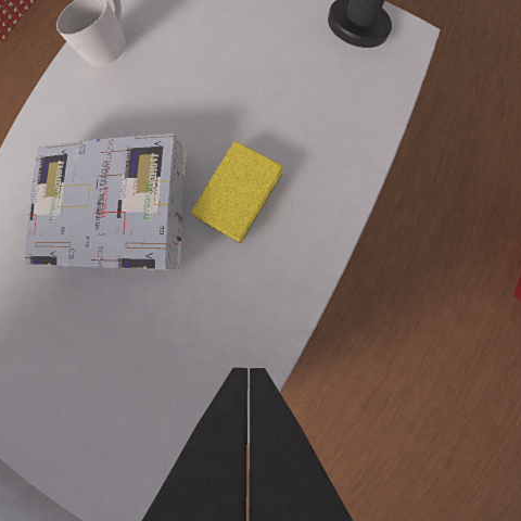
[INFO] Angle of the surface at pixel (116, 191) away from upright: 90°
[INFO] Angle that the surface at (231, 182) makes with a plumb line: 90°
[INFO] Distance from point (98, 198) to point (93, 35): 21.7 centimeters
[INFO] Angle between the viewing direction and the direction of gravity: 3°
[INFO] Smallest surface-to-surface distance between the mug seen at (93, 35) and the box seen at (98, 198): 14.0 centimeters
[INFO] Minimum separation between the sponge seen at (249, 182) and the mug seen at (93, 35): 22.9 centimeters
